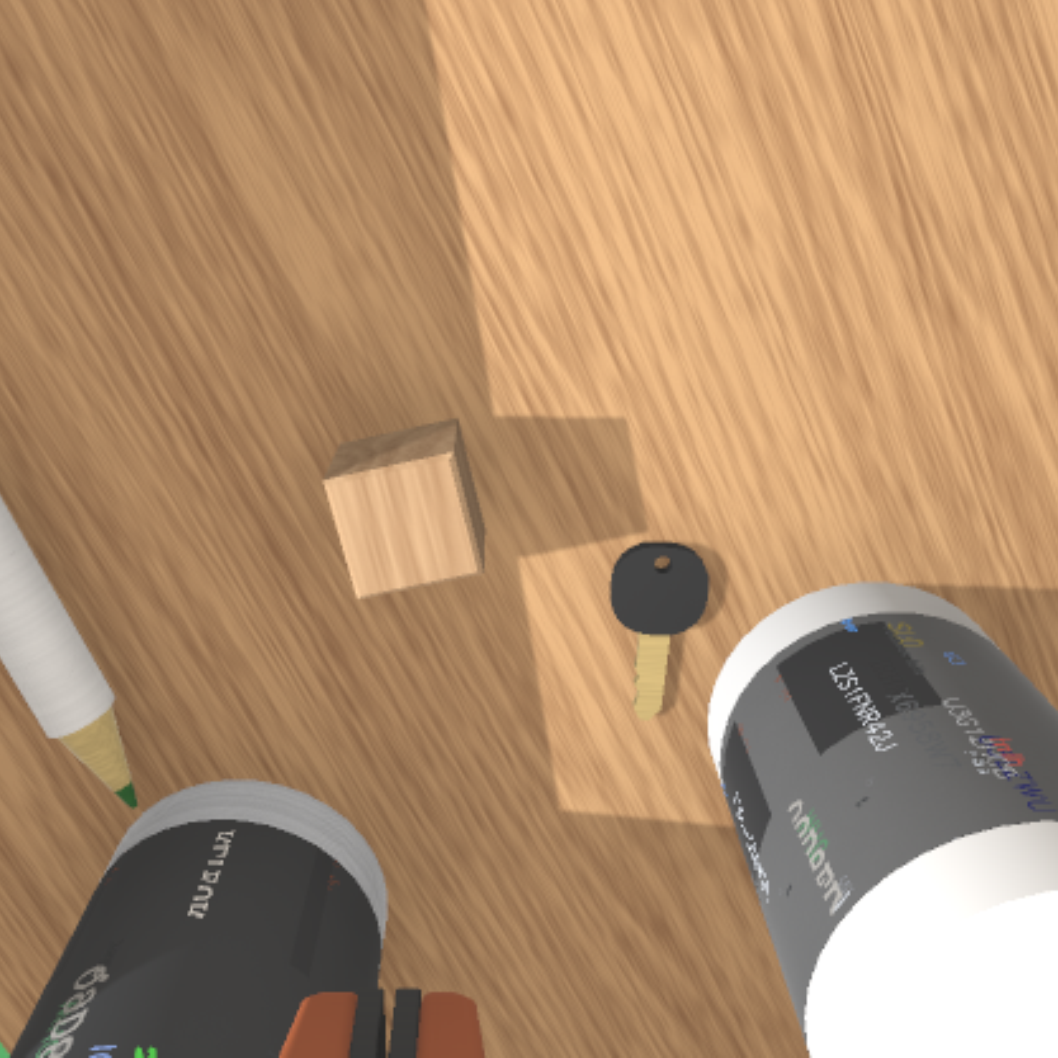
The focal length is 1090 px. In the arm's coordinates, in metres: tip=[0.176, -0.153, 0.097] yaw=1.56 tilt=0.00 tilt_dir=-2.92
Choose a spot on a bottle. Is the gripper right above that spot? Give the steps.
Bottle: pixel (967, 856)
Going straight down, the gripper lands at: (445, 559)
Error right in the picture ≈ 0.078 m
Error up in the picture ≈ -0.019 m
Picture right, in the arm's axes = (cos(yaw), sin(yaw)) = (cos(1.56), sin(1.56)) = (0.011, 1.000)
Picture up, in the arm's axes = (-sin(yaw), cos(yaw)) = (-1.000, 0.011)
Move = error right × picture right + error up × picture up = 0.078 × (0.011, 1.000) + (-0.019) × (-1.000, 0.011) = (0.020, 0.078) m
Target = tip + move = (0.176, -0.153) + (0.020, 0.078) = (0.196, -0.075) m
Length of the move = √(0.020² + 0.078²) = 0.081 m
Lined up (within 0.02 m)? 0.081 ≥ 0.02, so no
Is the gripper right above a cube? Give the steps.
Cube: pixel (407, 508)
Going straight down, the gripper lands at: (445, 559)
Error right in the picture ≈ -0.007 m
Error up in the picture ≈ 0.011 m
Picture right, in the arm's axes = (cos(yaw), sin(yaw)) = (cos(1.56), sin(1.56)) = (0.011, 1.000)
Picture up, in the arm's axes = (-sin(yaw), cos(yaw)) = (-1.000, 0.011)
Move = error right × picture right + error up × picture up = -0.007 × (0.011, 1.000) + 0.011 × (-1.000, 0.011) = (-0.011, -0.007) m
Target = tip + move = (0.176, -0.153) + (-0.011, -0.007) = (0.165, -0.160) m
Length of the move = √((-0.011)² + (-0.007)²) = 0.013 m
Lined up (within 0.02 m)? 0.013 < 0.02, so yes
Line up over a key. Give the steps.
Key: pixel (658, 610)
Going straight down, the gripper lands at: (445, 559)
Error right in the picture ≈ 0.045 m
Error up in the picture ≈ -0.022 m
Picture right, in the arm's axes = (cos(yaw), sin(yaw)) = (cos(1.56), sin(1.56)) = (0.011, 1.000)
Picture up, in the arm's axes = (-sin(yaw), cos(yaw)) = (-1.000, 0.011)
Move = error right × picture right + error up × picture up = 0.045 × (0.011, 1.000) + (-0.022) × (-1.000, 0.011) = (0.022, 0.045) m
Target = tip + move = (0.176, -0.153) + (0.022, 0.045) = (0.198, -0.108) m
Length of the move = √(0.022² + 0.045²) = 0.050 m
Already lined up (within 0.02 m)? 0.050 ≥ 0.02, so no
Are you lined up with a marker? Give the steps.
Marker: pixel (1, 579)
Going straight down, the gripper lands at: (445, 559)
Error right in the picture ≈ -0.092 m
Error up in the picture ≈ -0.010 m
Picture right, in the arm's axes = (cos(yaw), sin(yaw)) = (cos(1.56), sin(1.56)) = (0.011, 1.000)
Picture up, in the arm's axes = (-sin(yaw), cos(yaw)) = (-1.000, 0.011)
Move = error right × picture right + error up × picture up = -0.092 × (0.011, 1.000) + (-0.010) × (-1.000, 0.011) = (0.009, -0.092) m
Target = tip + move = (0.176, -0.153) + (0.009, -0.092) = (0.185, -0.245) m
Length of the move = √(0.009² + (-0.092)²) = 0.092 m
Lined up (within 0.02 m)? 0.092 ≥ 0.02, so no
